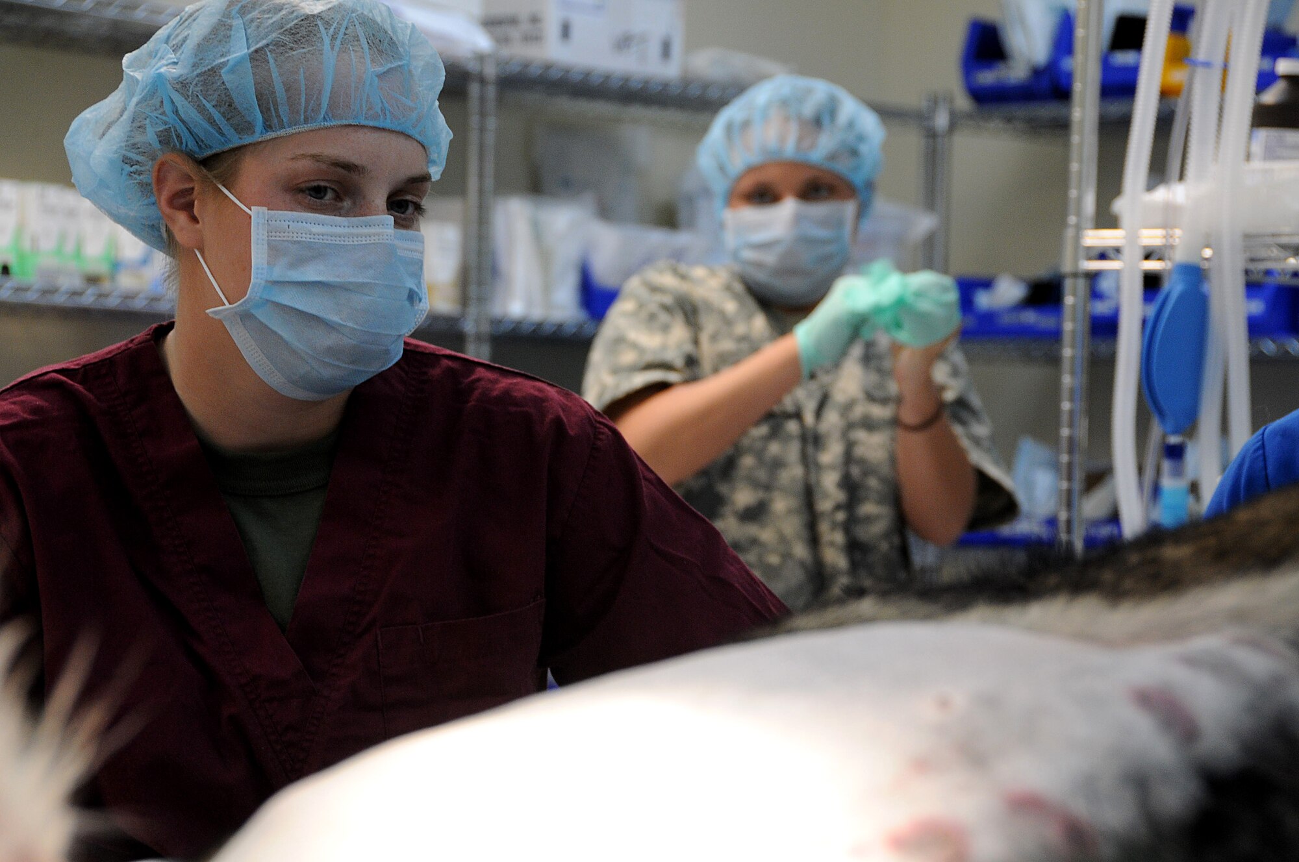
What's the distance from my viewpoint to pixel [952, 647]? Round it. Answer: I'd say 86 cm.
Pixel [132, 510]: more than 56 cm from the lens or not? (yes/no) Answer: yes
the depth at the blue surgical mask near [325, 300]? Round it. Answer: About 139 cm.
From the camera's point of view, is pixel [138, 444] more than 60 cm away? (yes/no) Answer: yes
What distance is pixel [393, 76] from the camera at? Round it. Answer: It's 138 cm away.
